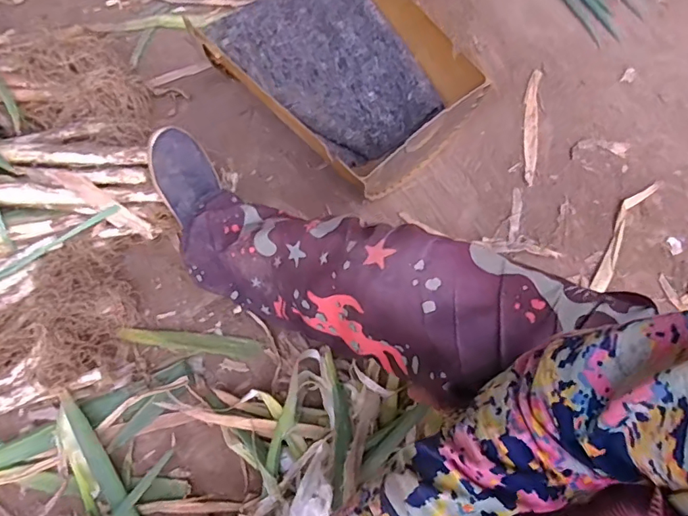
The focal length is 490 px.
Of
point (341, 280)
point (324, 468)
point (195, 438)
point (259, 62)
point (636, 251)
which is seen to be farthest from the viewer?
point (259, 62)

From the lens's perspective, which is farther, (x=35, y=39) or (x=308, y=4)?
(x=308, y=4)

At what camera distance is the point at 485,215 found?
816mm

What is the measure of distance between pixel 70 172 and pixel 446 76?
584 millimetres

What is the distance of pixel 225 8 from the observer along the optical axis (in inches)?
38.12

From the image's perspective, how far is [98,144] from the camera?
77.2 cm

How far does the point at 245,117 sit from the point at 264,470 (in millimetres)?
591

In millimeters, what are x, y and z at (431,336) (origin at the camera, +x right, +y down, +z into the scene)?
(74, 68, 404)

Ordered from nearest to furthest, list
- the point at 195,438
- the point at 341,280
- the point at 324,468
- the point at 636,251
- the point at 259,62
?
the point at 341,280 < the point at 324,468 < the point at 195,438 < the point at 636,251 < the point at 259,62

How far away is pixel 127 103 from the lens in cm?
80.8

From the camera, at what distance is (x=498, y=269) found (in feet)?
1.356

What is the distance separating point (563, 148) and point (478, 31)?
0.290 m

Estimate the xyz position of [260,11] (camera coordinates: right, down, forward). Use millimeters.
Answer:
(-151, -451, 953)

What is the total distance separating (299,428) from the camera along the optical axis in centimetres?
66.6

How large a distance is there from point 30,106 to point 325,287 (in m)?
0.587

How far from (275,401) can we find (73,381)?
0.902 ft

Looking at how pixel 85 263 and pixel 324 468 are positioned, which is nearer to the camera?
pixel 324 468

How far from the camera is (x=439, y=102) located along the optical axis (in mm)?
814

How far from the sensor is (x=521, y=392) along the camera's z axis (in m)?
0.291

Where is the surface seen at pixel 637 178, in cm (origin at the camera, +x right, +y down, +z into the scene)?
(51.2, -13.5, 84.1)

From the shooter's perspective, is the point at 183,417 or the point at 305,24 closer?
the point at 183,417

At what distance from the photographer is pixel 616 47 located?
94.1 centimetres

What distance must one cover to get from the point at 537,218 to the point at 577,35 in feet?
1.312
